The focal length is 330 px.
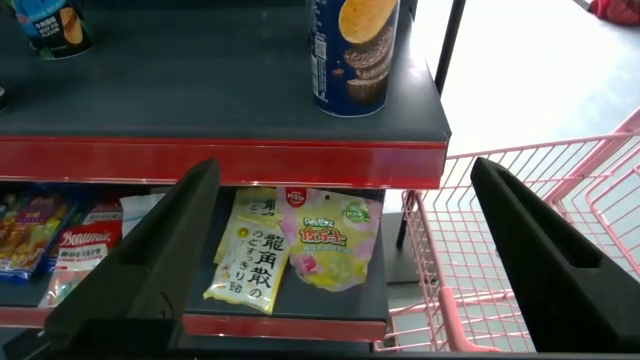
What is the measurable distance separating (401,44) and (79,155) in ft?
1.090

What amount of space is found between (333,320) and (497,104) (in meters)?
1.919

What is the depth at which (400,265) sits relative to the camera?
45.74 inches

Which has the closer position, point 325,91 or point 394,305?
point 325,91

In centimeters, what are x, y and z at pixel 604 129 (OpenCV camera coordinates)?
(162.1, -29.0, 182.9)

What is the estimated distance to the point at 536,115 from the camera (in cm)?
193.1

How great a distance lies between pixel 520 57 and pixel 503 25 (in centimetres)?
45.6

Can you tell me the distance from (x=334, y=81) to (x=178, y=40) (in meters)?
0.266

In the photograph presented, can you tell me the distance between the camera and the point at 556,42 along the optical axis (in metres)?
2.394

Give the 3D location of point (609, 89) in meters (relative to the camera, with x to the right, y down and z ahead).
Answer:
(1.855, -0.580, 2.058)

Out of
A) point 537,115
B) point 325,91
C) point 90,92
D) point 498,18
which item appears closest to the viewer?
point 325,91

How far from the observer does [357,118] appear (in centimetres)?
27.0

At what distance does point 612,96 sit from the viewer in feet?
6.621

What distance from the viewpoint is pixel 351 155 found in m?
0.261

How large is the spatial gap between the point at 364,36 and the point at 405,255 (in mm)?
1072

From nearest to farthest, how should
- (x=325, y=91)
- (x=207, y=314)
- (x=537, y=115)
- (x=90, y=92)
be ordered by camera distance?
(x=325, y=91), (x=90, y=92), (x=207, y=314), (x=537, y=115)

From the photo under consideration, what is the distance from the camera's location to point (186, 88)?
1.053 ft

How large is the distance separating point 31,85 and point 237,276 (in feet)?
1.356

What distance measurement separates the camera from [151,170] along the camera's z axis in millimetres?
277

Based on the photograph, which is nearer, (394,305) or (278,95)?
(278,95)

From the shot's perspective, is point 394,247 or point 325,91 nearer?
point 325,91

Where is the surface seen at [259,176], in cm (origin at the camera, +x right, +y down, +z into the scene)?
(-4.8, -0.3, 27.4)

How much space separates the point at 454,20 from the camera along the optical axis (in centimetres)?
65.0
